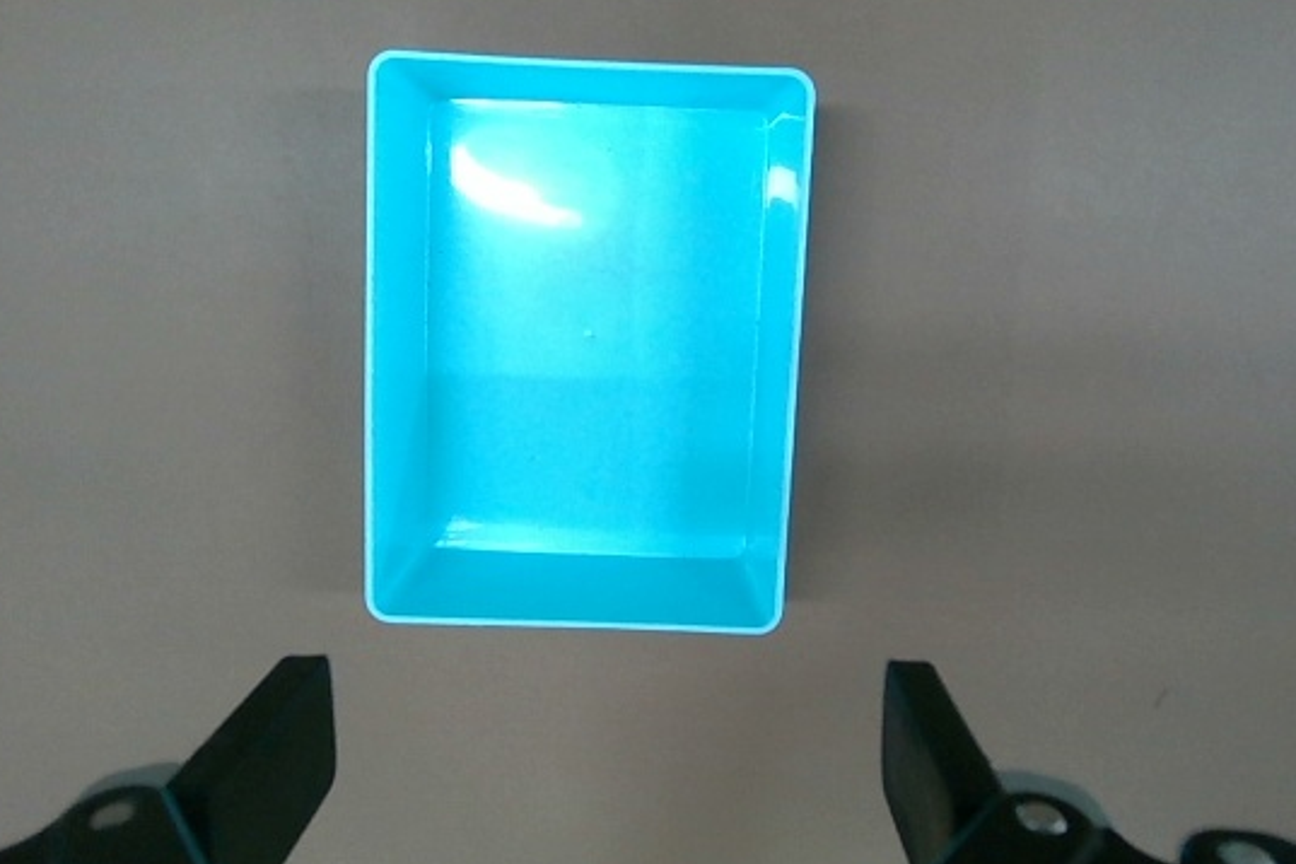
Input: narrower than 10 cm, the blue container at (592, 223)? Answer yes or no.
Output: no
